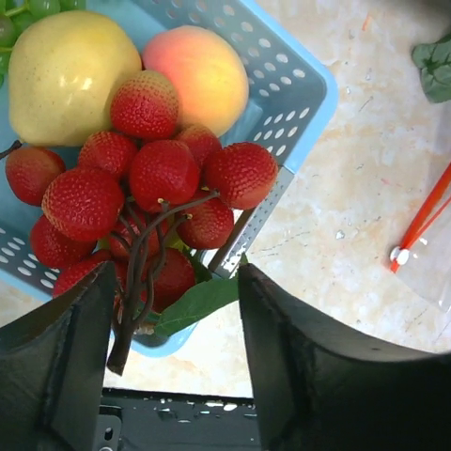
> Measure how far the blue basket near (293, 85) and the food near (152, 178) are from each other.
0.135 m.
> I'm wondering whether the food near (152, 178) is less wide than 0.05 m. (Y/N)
Y.
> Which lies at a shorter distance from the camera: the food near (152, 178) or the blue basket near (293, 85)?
The food.
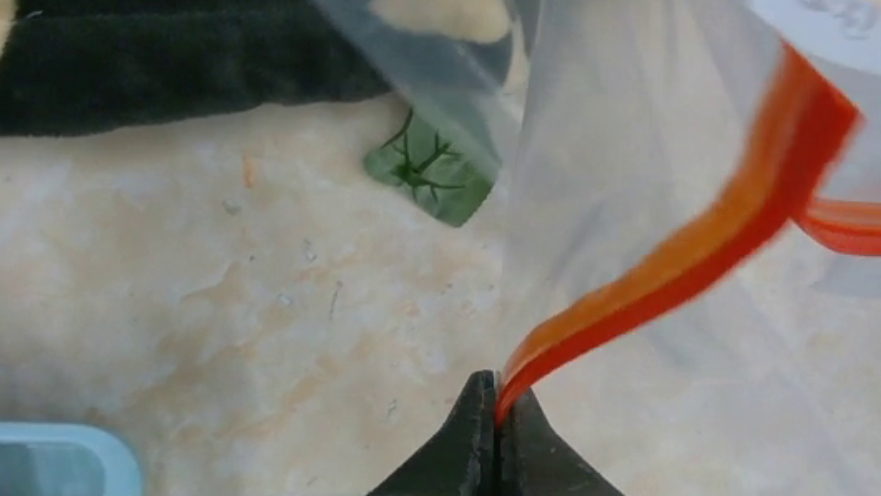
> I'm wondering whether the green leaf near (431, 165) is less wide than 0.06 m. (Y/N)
Y.
